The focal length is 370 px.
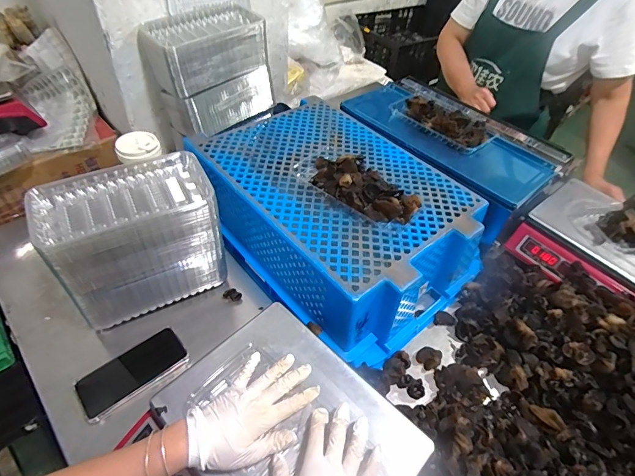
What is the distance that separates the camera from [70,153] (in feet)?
2.904

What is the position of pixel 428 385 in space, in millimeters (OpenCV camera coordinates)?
(186, 247, 618)

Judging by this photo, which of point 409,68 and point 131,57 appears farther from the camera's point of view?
point 409,68

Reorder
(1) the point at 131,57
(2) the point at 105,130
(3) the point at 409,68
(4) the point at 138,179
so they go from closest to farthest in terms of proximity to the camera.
(4) the point at 138,179
(1) the point at 131,57
(2) the point at 105,130
(3) the point at 409,68

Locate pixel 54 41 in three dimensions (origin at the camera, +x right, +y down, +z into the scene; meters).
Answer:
(-0.657, -0.490, 0.922)

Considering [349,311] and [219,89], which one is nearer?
[349,311]

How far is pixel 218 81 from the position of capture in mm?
817

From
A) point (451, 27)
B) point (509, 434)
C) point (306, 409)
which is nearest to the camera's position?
point (306, 409)

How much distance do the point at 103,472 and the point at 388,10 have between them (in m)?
2.138

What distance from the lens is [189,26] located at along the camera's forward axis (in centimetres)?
82.6

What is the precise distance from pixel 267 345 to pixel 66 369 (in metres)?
0.337

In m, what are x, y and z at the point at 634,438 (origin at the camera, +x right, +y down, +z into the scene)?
(0.452, 0.286, 0.527)

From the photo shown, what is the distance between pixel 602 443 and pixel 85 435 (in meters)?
0.761

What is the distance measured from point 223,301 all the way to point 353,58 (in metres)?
1.204

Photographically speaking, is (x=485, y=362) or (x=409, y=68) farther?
(x=409, y=68)

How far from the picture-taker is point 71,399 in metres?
0.559

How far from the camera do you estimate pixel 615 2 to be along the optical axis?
2.959 feet

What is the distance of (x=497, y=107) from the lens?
110.3 centimetres

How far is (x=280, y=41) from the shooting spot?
1.031 metres

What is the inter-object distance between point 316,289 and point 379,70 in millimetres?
1203

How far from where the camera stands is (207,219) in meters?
0.590

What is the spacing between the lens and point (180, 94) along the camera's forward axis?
0.809 metres

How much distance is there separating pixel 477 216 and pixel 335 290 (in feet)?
1.075
